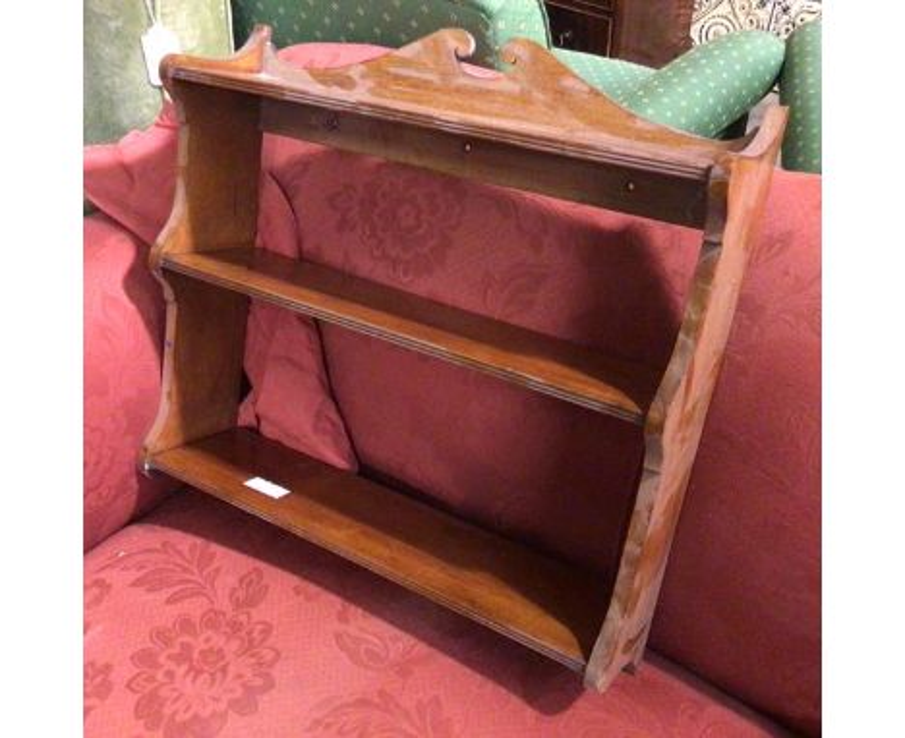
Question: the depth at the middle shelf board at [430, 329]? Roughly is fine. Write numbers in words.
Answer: four feet

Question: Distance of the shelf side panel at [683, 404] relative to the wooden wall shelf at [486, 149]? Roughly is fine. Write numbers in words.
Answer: one foot

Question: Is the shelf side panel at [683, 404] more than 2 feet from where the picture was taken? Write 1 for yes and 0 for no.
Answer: 1

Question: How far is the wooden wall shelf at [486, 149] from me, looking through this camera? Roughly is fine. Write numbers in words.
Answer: four feet

